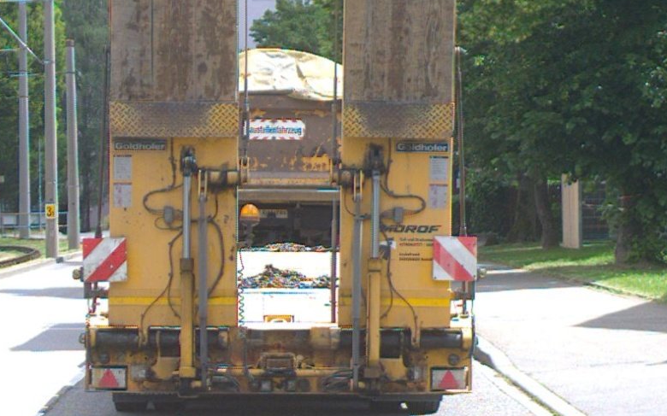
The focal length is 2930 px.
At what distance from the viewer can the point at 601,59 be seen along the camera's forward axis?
168 ft

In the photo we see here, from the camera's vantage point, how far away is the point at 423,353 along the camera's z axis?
61.1ft

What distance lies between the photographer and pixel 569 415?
2114 cm

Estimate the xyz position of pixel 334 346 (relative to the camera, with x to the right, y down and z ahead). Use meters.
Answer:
(0.01, 0.87, 18.62)

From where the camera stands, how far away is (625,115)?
5126 centimetres

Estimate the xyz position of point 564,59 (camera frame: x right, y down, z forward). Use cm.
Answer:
(417, -266, 5296)

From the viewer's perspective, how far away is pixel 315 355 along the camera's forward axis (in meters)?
18.7

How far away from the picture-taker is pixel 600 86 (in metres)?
50.5

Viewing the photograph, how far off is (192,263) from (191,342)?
19.7 inches

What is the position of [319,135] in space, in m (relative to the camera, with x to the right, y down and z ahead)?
(-0.14, -0.73, 29.62)

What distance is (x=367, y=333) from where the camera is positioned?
18575mm

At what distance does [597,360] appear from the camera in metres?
26.9

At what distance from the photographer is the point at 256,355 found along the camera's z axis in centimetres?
1869
